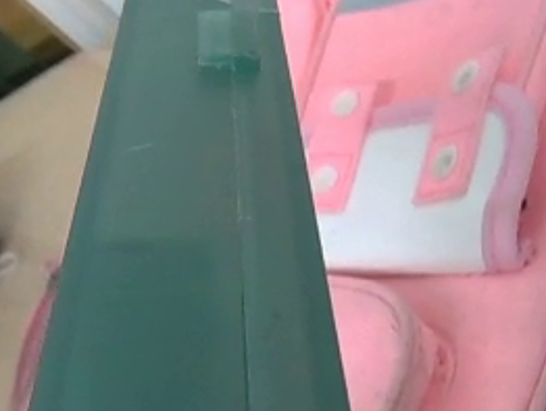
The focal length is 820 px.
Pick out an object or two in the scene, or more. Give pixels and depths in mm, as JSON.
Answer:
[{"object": "case", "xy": [186, 261], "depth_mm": 83}]

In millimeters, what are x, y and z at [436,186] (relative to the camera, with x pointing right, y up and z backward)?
(56, 6, -291)

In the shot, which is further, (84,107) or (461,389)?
(84,107)

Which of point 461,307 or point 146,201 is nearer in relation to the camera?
point 146,201

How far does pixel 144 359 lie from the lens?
0.072 meters

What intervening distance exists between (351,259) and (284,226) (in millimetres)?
215

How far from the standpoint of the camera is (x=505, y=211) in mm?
265

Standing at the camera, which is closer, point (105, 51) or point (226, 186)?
point (226, 186)

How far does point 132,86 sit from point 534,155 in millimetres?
187

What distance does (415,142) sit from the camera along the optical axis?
31.0 cm

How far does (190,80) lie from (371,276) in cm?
19.5

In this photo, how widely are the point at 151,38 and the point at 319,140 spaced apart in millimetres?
228

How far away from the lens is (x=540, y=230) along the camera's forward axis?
26.5 cm

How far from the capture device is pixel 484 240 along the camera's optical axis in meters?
0.267

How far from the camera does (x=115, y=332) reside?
75 millimetres

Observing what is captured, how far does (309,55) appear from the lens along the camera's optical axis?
0.385m

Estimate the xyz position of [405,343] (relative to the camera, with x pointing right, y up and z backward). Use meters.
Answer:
(0.040, -0.042, -0.251)

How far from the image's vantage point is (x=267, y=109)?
0.107 metres
